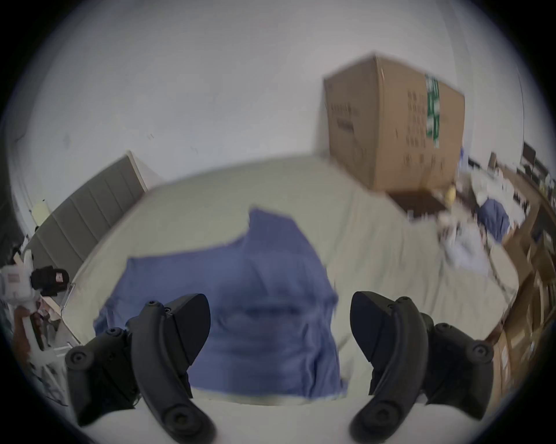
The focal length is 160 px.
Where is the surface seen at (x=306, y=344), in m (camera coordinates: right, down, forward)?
(0.047, 0.201, 0.220)

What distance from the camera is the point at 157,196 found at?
3.072 feet

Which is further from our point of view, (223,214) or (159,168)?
(159,168)

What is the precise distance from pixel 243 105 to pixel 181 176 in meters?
0.701

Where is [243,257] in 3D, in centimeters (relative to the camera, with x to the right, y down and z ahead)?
(-8.5, 9.0, 40.4)

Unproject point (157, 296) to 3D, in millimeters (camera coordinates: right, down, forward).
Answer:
(-261, 160, 272)

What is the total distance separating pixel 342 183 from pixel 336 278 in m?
0.472

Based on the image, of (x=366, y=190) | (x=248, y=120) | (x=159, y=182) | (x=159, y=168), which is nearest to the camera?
(x=366, y=190)

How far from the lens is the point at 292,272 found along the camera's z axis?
1.149 feet

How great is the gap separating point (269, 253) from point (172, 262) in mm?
299

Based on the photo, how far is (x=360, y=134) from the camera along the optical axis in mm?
563

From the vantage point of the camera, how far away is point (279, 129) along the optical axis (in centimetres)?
95.4

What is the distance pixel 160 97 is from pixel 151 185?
73.2 centimetres

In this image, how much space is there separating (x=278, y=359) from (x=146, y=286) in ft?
1.123

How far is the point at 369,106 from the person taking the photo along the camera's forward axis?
424mm

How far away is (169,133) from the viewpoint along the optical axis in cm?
89.9

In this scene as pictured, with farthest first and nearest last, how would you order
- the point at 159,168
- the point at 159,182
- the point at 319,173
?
1. the point at 159,182
2. the point at 159,168
3. the point at 319,173

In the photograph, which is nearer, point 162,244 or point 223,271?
point 223,271

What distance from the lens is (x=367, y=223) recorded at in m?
0.451

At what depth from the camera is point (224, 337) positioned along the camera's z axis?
24.8 centimetres

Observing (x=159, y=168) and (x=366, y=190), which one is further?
(x=159, y=168)

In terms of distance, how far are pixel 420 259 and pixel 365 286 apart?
18.9 cm

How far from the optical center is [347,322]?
25.3 cm
